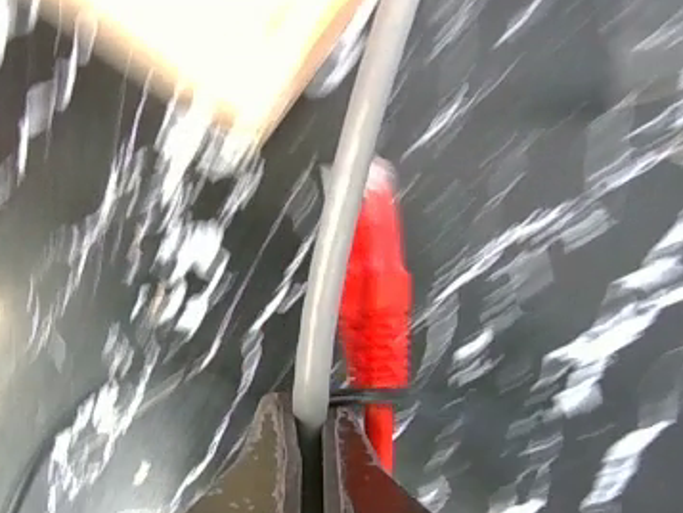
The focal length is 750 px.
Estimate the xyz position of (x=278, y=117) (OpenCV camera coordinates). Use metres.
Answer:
(-0.028, -0.061, 0.340)

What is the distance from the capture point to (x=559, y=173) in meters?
0.367

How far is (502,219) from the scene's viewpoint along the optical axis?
0.360m

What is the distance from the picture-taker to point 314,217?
34.6 centimetres

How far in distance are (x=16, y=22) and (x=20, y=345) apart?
143 millimetres

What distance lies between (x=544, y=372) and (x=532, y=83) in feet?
0.455

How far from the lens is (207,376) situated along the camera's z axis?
330mm

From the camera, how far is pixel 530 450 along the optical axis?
1.143 feet

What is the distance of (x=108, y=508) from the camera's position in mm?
317

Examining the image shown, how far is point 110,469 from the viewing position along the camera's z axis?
1.047ft

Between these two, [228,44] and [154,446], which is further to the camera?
[154,446]

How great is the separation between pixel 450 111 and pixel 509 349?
0.378 ft

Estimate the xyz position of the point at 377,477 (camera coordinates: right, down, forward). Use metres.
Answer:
(0.005, 0.030, 0.098)

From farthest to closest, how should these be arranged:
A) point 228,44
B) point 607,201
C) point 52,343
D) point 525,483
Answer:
point 607,201 > point 525,483 > point 52,343 > point 228,44

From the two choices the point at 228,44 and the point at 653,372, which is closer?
the point at 228,44

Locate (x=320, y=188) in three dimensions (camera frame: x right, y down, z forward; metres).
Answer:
(-0.010, -0.031, 0.348)

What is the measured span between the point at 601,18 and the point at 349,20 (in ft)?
0.420

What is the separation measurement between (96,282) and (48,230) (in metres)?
0.031

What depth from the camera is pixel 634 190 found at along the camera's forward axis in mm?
372

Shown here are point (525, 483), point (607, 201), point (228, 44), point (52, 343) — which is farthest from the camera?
point (607, 201)

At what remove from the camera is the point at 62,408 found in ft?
1.047

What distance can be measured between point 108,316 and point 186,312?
3.4 cm

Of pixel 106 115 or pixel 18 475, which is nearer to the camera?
pixel 18 475
